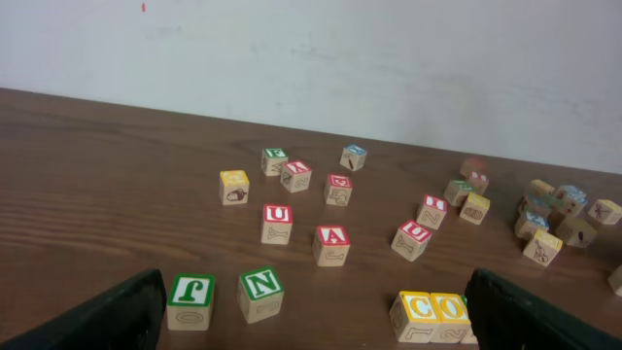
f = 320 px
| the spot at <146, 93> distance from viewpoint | 564 mm. |
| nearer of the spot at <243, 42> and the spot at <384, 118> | The spot at <243, 42>. |
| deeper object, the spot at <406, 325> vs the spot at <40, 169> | The spot at <40, 169>. |
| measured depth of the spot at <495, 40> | 578 mm. |
